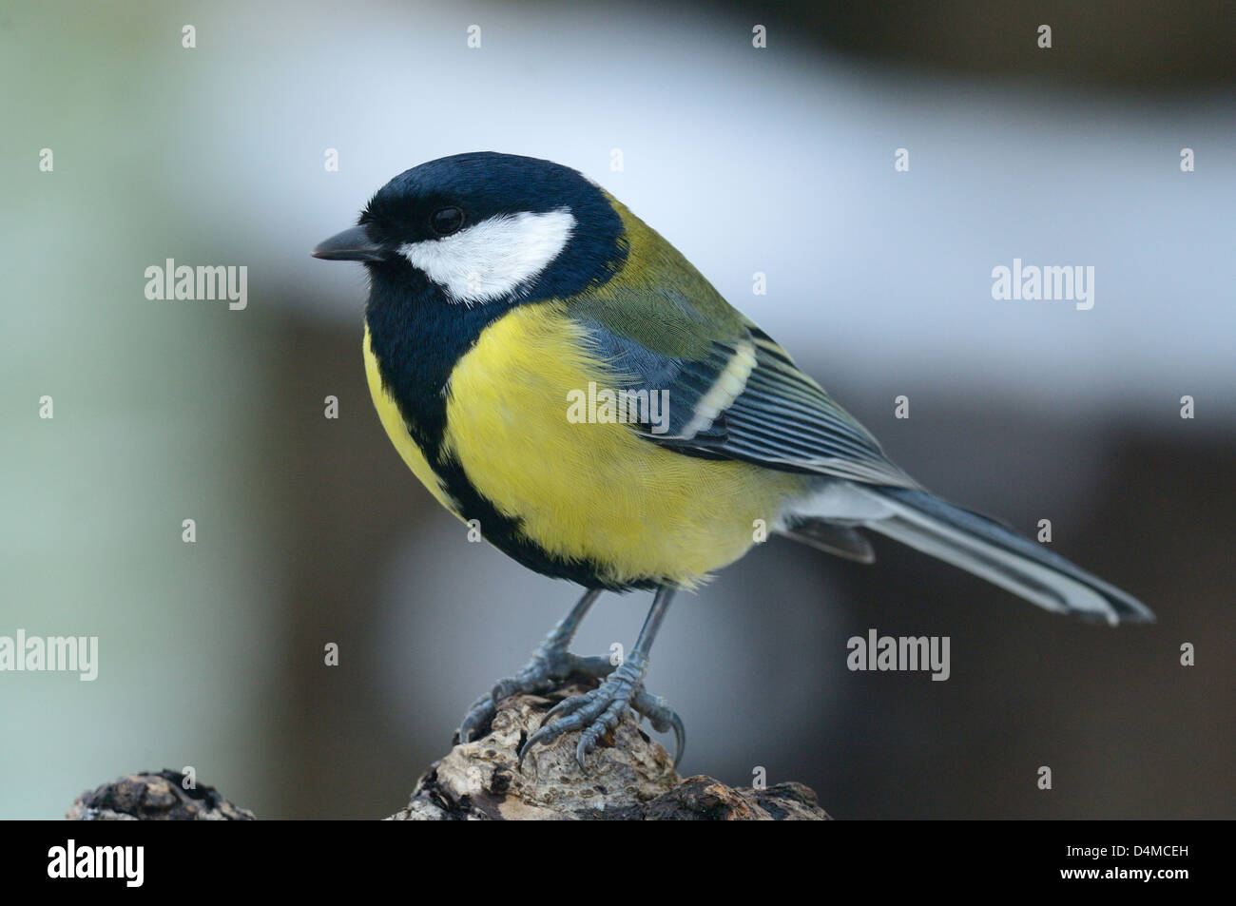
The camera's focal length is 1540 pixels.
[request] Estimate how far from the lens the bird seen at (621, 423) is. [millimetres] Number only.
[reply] 222
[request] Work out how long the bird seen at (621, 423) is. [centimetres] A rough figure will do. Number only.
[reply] 13
